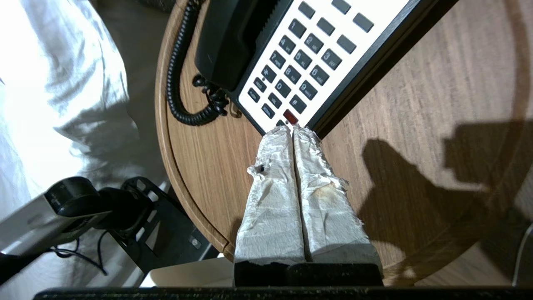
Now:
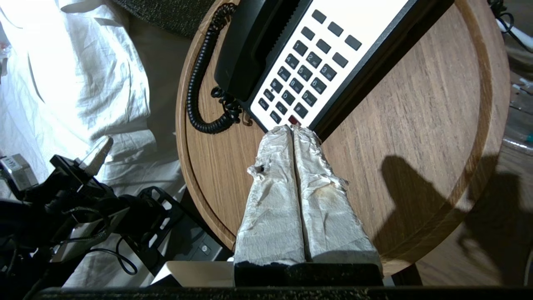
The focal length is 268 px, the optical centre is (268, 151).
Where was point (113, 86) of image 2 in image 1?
[83, 69]
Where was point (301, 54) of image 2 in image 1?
[298, 36]
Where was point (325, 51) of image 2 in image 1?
[328, 33]
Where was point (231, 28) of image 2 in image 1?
[214, 3]
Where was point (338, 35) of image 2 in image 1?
[344, 12]
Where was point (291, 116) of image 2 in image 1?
[287, 111]
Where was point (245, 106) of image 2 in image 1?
[232, 96]
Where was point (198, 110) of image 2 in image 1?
[179, 98]
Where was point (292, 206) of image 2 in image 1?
on the gripper
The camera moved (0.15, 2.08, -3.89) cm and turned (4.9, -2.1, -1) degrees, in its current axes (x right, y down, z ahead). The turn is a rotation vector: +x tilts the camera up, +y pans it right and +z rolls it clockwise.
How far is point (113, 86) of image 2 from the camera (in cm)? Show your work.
In image 1: (83, 69)
Lens distortion: small
Without the rotation = (83, 69) rotated by (-4.9, 2.1, 1) degrees = (102, 92)
Disparity in x = 102 - 113 = -11 px
Pixels from centre = 102 - 268 = -166 px
Depth = (focal length · move right - pixels from centre · move ahead) / disparity = (268 · 0.15 - (-166) · (-3.89)) / (-11) = (40.2 - 645.74) / (-11) = -605.54 / (-11) = 55.0 cm
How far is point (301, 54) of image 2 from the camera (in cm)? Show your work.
In image 1: (298, 36)
Lens distortion: small
Without the rotation = (298, 36) rotated by (-4.9, 2.1, 1) degrees = (309, 62)
Disparity in x = 309 - 301 = 8 px, too small to triangulate
Estimated depth ≈ 26.4 cm
